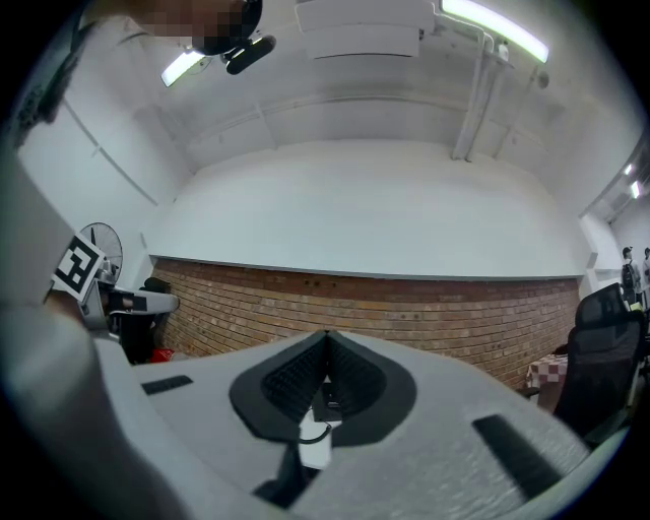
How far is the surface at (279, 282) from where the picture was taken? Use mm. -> about 1078 millimeters
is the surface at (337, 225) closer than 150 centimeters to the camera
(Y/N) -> Y
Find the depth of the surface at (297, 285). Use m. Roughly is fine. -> about 1.05 meters
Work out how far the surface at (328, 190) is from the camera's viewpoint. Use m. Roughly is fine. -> about 1.23 meters
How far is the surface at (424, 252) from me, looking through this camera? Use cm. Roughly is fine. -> about 85 centimeters
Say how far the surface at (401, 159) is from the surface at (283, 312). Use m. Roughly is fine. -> about 1.72 meters
